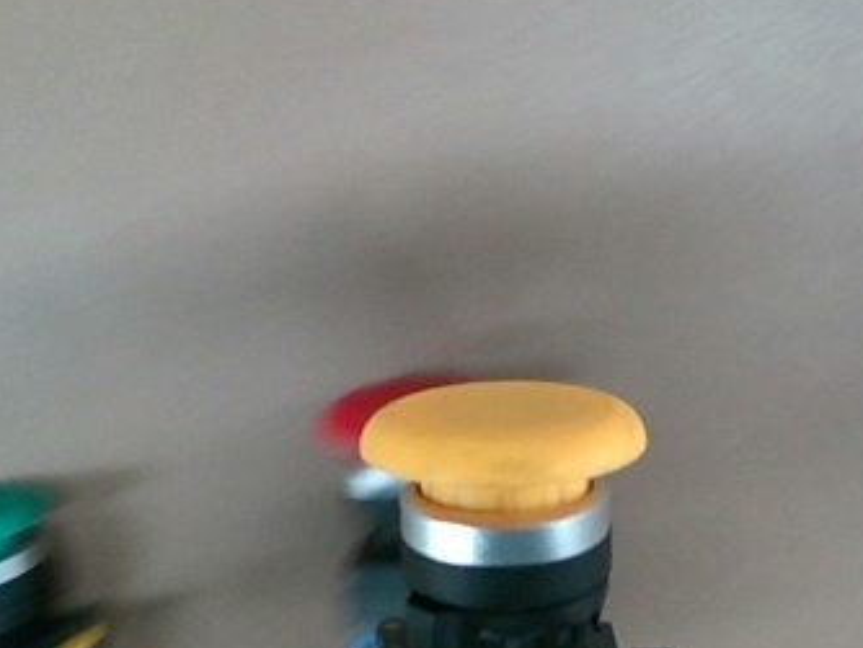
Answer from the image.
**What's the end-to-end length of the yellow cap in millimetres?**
about 39 mm

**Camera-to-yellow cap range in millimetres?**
about 136 mm

